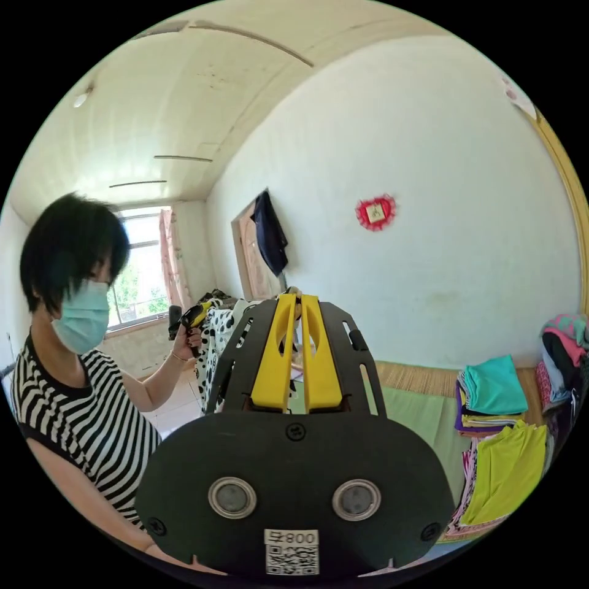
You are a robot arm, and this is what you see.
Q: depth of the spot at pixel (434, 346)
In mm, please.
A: I'd estimate 871 mm.
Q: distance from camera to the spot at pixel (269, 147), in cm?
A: 140.7 cm, roughly.
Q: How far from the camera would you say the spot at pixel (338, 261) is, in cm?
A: It's about 125.9 cm away.
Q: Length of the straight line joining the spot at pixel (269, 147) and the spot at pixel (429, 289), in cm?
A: 201.1 cm
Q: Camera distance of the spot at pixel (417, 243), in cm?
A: 83.6 cm from the camera.
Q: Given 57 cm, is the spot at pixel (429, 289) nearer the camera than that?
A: No.
